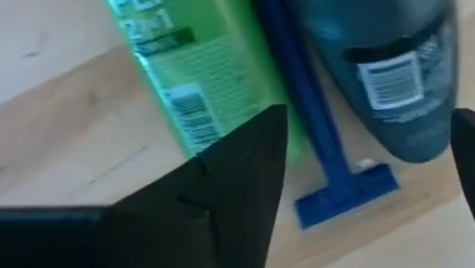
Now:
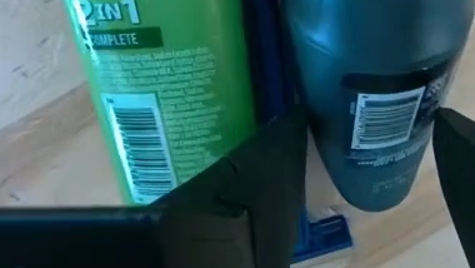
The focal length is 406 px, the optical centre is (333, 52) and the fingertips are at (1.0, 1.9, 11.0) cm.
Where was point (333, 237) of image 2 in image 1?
[379, 183]
